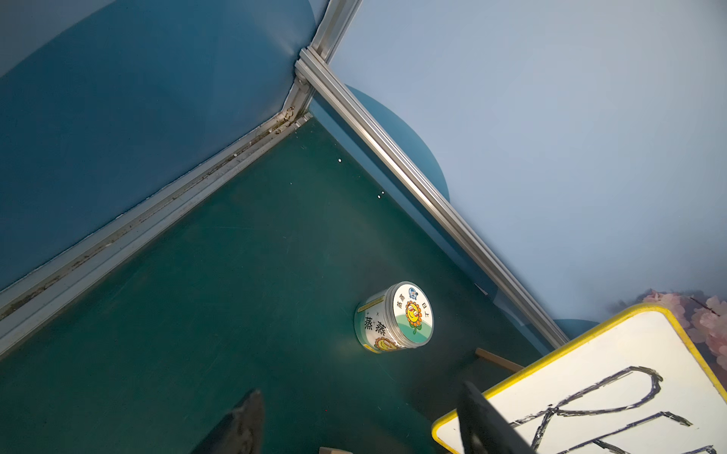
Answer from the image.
* **the surface at (628, 40) depth (from camera):** 320 mm
* **the surface at (294, 249) depth (from camera):** 367 mm
* **the surface at (343, 274) depth (from camera):** 402 mm
* **the surface at (420, 432) depth (from camera):** 381 mm
* **the surface at (162, 246) depth (from camera):** 275 mm
